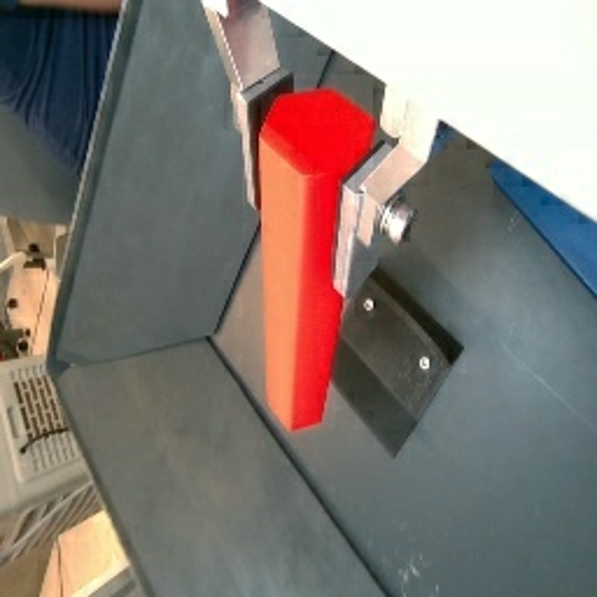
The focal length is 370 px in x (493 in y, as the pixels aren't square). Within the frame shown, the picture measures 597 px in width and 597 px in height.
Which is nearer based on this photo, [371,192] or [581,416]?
[371,192]

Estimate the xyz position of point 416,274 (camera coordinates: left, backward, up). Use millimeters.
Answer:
(-134, -390, 20)

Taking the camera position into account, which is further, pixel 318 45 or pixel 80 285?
pixel 80 285

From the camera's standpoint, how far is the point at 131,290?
0.521 metres

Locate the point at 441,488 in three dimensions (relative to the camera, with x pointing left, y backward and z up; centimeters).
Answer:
(-16.0, -38.5, -15.2)

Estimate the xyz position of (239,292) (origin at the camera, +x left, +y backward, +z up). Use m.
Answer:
(0.076, -0.528, 0.006)

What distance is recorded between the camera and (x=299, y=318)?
161 mm

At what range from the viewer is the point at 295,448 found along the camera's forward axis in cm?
48.7

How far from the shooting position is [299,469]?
1.587ft

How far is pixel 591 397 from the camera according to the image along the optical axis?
1.026 feet

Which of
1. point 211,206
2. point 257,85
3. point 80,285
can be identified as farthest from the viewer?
point 80,285

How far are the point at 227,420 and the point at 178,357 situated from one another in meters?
0.112

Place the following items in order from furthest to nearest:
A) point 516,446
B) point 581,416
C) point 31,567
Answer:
point 31,567
point 516,446
point 581,416

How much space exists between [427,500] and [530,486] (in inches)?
3.90

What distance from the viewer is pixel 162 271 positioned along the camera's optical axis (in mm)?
513

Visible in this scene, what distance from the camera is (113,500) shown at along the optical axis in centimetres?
47.3

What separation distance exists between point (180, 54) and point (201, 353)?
1.009ft

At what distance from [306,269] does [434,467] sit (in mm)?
322

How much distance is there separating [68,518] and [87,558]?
1404 mm

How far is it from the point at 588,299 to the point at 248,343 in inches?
15.20

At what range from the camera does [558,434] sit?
327 millimetres

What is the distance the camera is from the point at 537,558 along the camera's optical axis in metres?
0.339

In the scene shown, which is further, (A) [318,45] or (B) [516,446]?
(A) [318,45]
